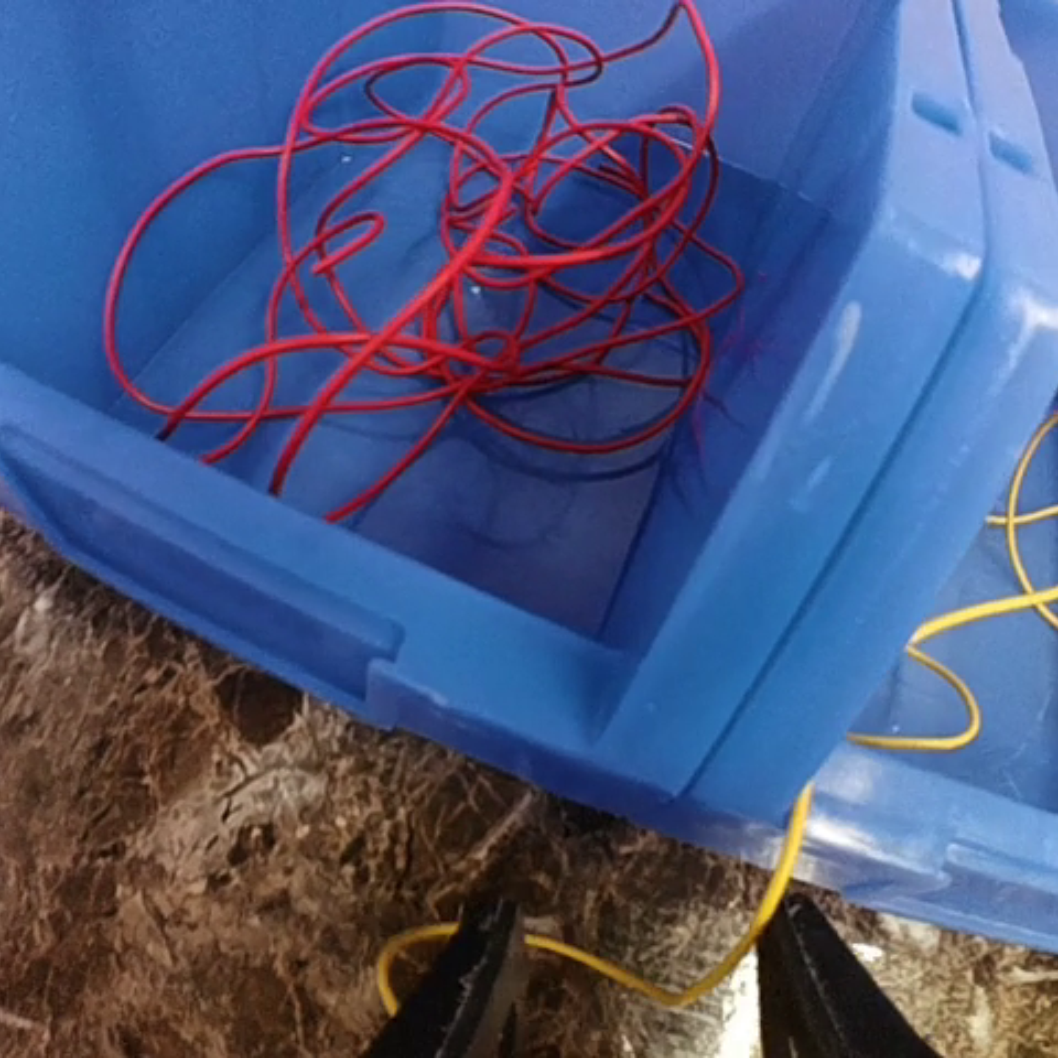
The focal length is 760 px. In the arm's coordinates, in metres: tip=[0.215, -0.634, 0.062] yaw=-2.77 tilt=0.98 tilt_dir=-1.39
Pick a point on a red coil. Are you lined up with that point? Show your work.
Red coil: pixel (455, 380)
Spot straight below the gripper: (585, 936)
Error right in the picture ≈ -0.035 m
Error up in the picture ≈ 0.118 m
Picture right, in the arm's axes = (cos(yaw), sin(yaw)) = (cos(-2.77), sin(-2.77)) = (-0.932, -0.363)
Picture up, in the arm's axes = (-sin(yaw), cos(yaw)) = (0.363, -0.932)
Move = error right × picture right + error up × picture up = -0.035 × (-0.932, -0.363) + 0.118 × (0.363, -0.932) = (0.075, -0.097) m
Target = tip + move = (0.215, -0.634) + (0.075, -0.097) = (0.290, -0.731) m
Distance to move = √(0.075² + (-0.097)²) = 0.123 m
Lined up (within 0.02 m)? 0.123 ≥ 0.02, so no
